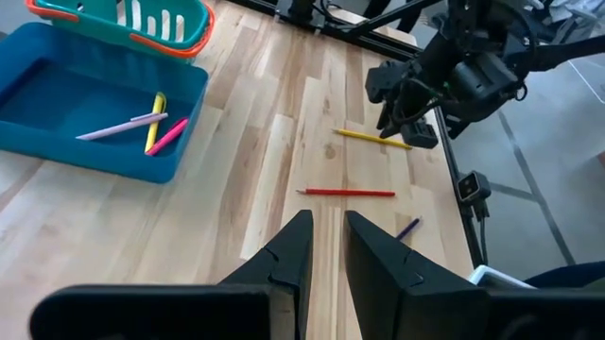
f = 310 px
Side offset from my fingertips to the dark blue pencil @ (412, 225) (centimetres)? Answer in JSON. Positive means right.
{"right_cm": 16.4}

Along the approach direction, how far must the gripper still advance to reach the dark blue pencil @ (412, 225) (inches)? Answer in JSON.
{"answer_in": 13.5}

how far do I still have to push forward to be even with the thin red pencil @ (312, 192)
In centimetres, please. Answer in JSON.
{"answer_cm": 34.2}

